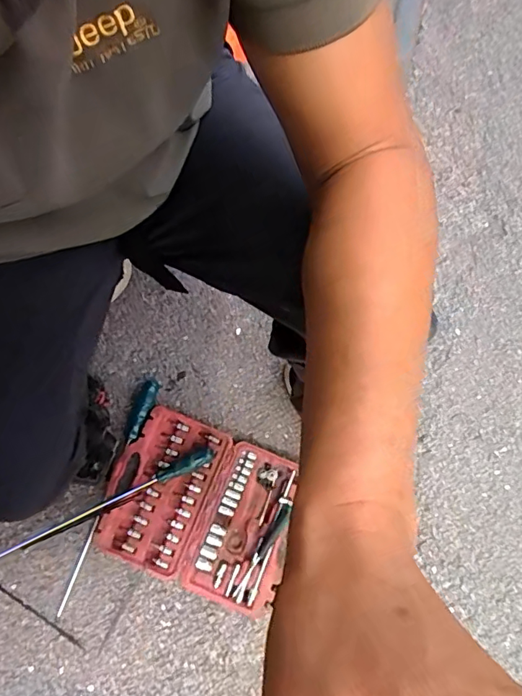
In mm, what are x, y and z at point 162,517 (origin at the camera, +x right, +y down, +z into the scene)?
(-166, 283, 831)

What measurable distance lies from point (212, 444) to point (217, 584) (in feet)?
0.73

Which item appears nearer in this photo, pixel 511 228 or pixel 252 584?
pixel 252 584

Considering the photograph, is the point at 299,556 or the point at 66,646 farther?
the point at 66,646

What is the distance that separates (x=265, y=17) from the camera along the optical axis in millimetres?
242

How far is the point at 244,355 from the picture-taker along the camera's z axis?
918mm

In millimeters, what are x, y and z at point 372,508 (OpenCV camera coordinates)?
(42, 61, 188)

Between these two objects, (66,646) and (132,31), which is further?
(66,646)

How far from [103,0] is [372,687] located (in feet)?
0.91

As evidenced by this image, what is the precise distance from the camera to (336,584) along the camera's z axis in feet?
0.54

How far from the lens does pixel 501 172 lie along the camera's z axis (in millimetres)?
1021

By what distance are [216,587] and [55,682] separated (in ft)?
0.99

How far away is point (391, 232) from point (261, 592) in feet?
2.31

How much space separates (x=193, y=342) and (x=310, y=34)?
2.333ft

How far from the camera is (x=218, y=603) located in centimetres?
79.7

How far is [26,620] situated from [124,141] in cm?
82.8

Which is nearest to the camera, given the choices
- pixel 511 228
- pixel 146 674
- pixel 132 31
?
pixel 132 31

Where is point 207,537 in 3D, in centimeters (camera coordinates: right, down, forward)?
(-8.9, 31.4, 82.3)

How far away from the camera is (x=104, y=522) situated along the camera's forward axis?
0.82 meters

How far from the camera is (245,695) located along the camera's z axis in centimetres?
79.8

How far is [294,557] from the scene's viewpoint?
7.12 inches

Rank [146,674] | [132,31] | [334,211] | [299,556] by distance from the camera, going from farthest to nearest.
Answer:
[146,674]
[334,211]
[132,31]
[299,556]

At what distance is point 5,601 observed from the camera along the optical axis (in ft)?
2.70
